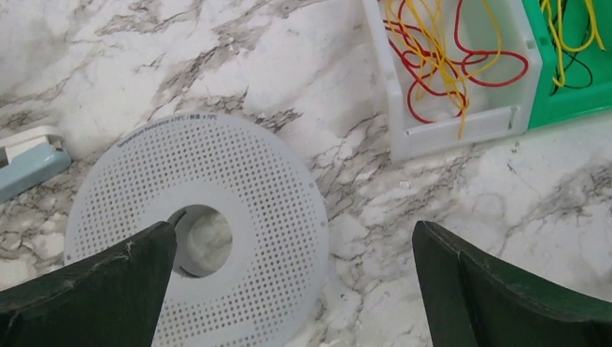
nearer the camera? the point at (310, 217) or the point at (531, 262) -> The point at (310, 217).
Tell me the distance from the viewpoint to the point at (478, 267). Give it in cm. -> 9.7 centimetres.
closer to camera: the point at (309, 343) or the point at (222, 2)? -> The point at (309, 343).
